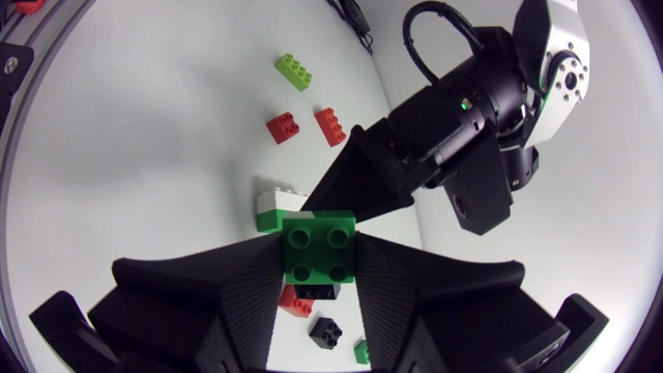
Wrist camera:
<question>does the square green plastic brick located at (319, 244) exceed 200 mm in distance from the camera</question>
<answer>no</answer>
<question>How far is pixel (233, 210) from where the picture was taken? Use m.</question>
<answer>0.22 m</answer>
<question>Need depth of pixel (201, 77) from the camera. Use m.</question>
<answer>0.22 m</answer>
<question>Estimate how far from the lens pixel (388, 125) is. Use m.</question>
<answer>0.12 m</answer>
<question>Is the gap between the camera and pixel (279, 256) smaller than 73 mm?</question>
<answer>no</answer>
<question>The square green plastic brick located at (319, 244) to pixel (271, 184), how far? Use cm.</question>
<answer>18 cm</answer>
